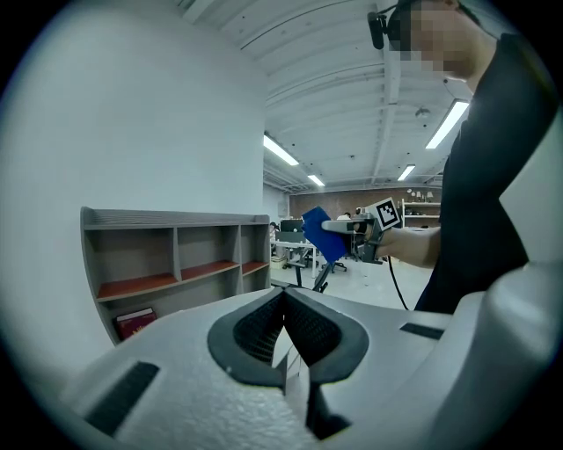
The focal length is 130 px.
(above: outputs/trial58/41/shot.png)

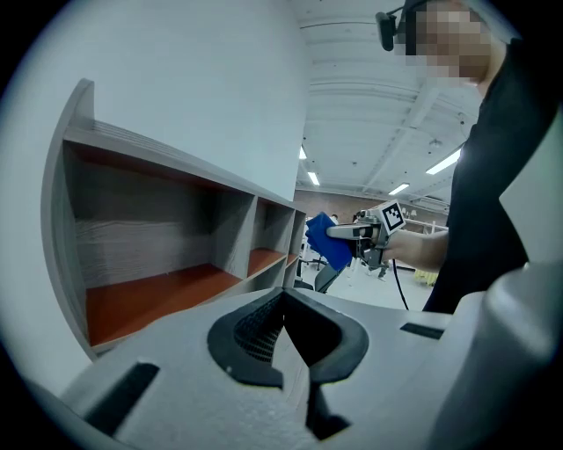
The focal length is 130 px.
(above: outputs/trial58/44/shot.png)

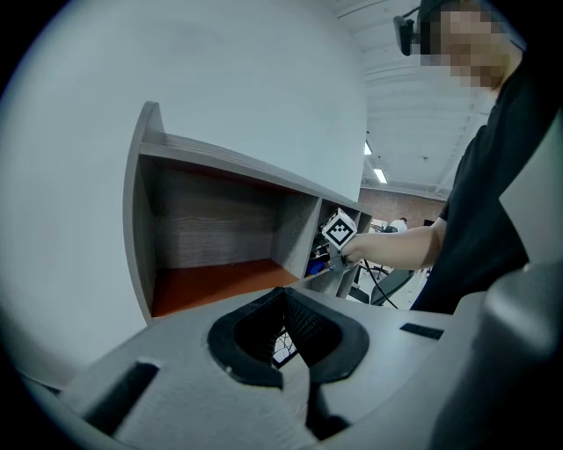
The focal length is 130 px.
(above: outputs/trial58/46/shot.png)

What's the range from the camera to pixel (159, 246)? 0.206 m.
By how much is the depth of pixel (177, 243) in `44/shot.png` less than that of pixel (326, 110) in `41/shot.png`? 1.375 m.
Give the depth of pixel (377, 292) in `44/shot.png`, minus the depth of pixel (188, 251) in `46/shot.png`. 2.041 m.
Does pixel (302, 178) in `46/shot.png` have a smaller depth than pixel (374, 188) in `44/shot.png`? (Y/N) Y.
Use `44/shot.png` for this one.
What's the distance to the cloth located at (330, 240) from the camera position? 0.306 m.
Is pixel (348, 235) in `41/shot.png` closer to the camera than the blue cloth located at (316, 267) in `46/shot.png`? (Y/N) Y.
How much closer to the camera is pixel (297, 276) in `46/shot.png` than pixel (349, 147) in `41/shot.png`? 2.313 m.
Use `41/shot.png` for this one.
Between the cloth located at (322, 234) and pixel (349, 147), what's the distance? 3.263 m.
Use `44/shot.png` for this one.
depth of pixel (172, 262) 0.245 m.
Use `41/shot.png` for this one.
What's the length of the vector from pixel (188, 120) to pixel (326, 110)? 2.038 m.
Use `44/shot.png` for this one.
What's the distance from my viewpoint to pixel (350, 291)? 2.301 m.
